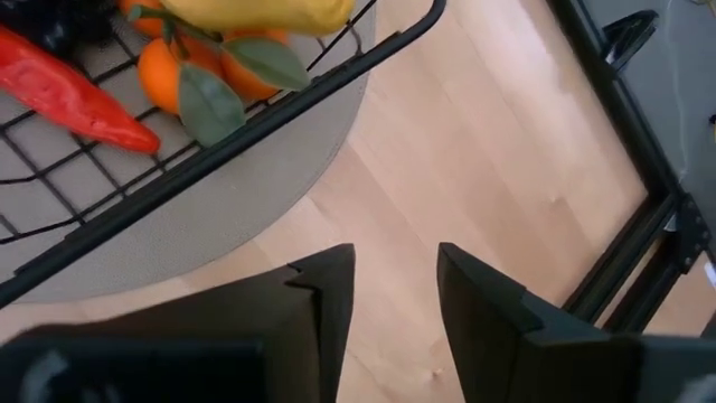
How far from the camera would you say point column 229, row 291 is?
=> 6.0 cm.
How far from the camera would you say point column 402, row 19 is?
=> 29.2 cm.
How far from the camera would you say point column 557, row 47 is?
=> 35.7 cm.
